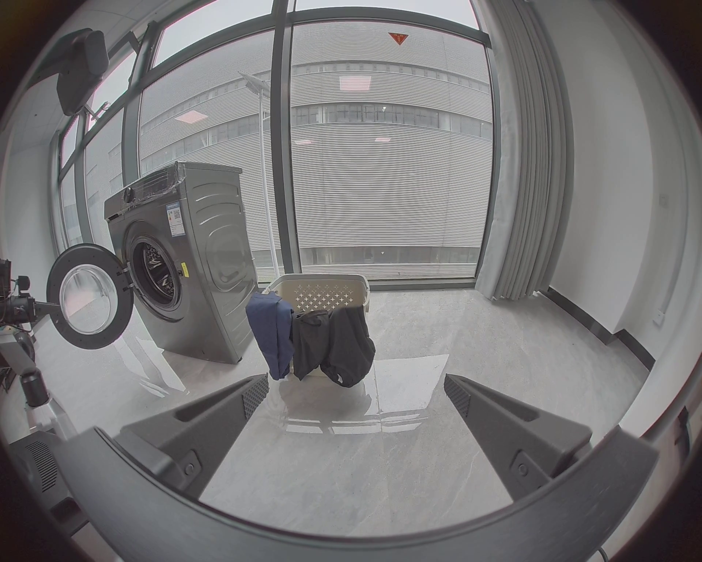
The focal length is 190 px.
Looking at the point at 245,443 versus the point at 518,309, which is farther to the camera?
the point at 518,309

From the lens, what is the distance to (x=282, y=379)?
0.704 metres

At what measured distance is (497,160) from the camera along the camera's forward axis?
3.323 feet

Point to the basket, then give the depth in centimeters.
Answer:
[319,292], 82.2 centimeters

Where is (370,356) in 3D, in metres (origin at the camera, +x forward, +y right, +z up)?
(0.603, 0.062, -0.250)

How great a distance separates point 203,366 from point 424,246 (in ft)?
5.068

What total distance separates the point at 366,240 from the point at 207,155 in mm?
1316

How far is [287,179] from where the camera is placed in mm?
1052

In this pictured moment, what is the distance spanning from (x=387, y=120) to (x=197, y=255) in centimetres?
127.5

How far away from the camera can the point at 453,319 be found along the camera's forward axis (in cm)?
104.4

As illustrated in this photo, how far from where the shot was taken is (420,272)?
1429mm

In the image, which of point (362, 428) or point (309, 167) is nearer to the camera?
point (362, 428)

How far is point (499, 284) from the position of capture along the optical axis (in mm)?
1130

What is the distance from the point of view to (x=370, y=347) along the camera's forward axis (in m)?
0.600

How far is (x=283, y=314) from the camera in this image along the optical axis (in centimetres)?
55.6

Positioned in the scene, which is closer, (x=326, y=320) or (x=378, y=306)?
(x=326, y=320)

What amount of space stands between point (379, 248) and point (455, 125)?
1.042m

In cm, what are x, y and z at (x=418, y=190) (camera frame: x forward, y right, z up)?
(117.2, 45.4, 61.2)
